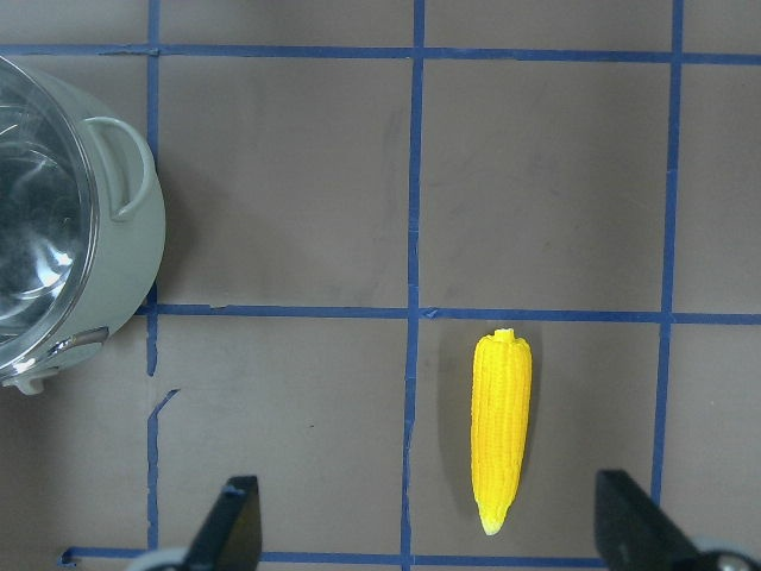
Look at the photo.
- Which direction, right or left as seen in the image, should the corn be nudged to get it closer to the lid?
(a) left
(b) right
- (a)
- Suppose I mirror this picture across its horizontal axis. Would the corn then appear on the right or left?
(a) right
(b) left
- (a)
